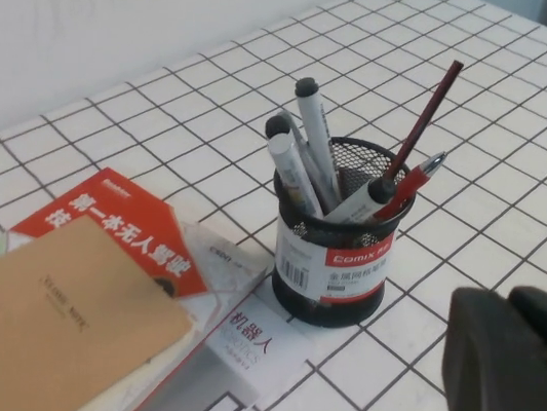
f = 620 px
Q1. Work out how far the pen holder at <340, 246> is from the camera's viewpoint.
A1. 395 millimetres.

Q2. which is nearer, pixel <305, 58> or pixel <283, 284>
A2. Pixel <283, 284>.

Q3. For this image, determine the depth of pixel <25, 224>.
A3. 501 millimetres.

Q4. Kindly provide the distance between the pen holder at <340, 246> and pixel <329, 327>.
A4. 78 millimetres.

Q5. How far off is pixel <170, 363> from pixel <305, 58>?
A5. 462 millimetres.

